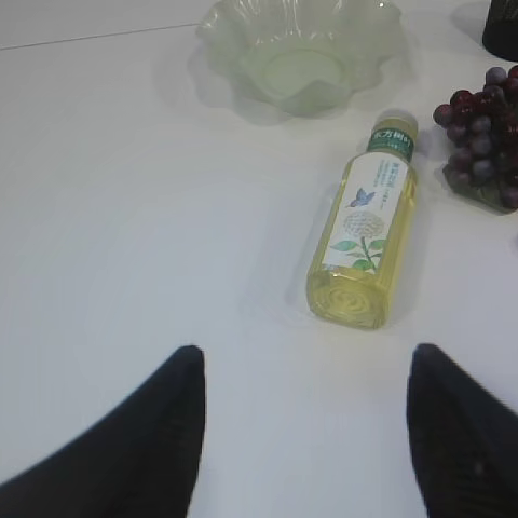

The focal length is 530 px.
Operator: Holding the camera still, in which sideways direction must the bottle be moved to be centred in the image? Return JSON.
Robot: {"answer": "left"}
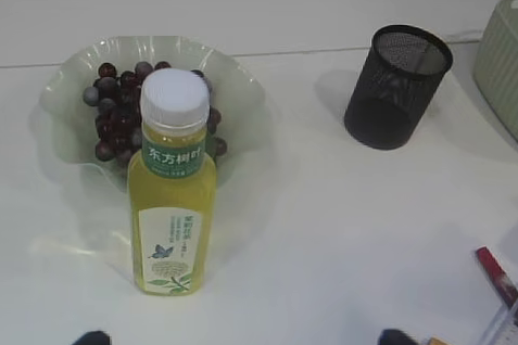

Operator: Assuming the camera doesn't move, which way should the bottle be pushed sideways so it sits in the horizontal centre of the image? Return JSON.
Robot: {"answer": "right"}
